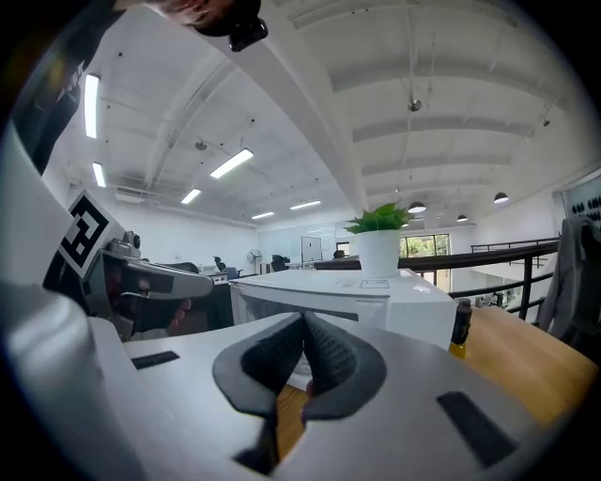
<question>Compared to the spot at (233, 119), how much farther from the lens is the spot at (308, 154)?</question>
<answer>1.29 metres</answer>
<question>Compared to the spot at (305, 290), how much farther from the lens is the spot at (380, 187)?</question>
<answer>4.50 metres</answer>
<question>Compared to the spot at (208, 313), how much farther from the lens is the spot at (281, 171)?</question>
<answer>3.86 metres</answer>
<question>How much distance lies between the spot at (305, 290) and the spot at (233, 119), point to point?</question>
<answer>3.49 metres</answer>
